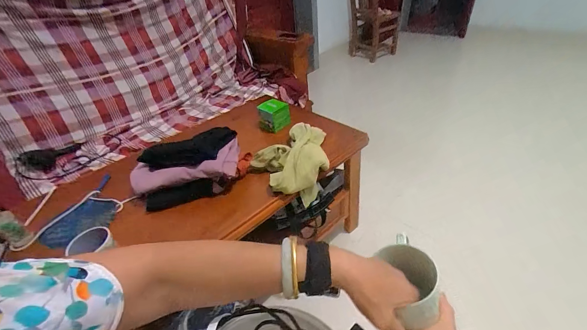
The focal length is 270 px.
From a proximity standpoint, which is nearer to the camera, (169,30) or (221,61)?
(169,30)

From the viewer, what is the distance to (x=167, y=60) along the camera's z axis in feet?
5.15

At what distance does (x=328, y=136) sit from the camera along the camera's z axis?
102.4 cm

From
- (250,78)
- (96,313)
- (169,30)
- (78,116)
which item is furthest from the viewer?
(250,78)

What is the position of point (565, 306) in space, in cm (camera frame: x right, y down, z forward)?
(162.3, 84.4, 163.3)

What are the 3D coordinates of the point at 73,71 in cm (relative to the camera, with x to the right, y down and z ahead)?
(-102.3, -43.7, 127.4)

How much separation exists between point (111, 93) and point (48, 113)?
10.61 inches

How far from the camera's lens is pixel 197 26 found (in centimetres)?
150.1

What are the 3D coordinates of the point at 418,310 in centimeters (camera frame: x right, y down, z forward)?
(15.4, 17.9, 33.8)

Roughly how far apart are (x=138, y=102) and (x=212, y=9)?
0.79 meters

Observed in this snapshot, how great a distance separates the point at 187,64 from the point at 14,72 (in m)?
0.72

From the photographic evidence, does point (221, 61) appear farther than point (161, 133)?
Yes

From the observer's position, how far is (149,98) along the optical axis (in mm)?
1529

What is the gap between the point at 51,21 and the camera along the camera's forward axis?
1.17 m

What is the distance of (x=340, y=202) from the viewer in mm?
1131

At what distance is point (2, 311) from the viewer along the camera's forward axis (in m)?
0.19

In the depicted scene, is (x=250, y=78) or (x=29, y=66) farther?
(x=250, y=78)

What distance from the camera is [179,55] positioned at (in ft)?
5.17

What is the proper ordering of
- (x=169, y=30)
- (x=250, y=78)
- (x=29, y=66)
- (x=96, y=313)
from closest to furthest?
(x=96, y=313), (x=29, y=66), (x=169, y=30), (x=250, y=78)

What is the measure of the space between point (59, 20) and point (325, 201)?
1.37 m

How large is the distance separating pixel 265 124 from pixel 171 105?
2.461 feet

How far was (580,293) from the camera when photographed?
1.58m

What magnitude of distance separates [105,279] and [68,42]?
146.5cm
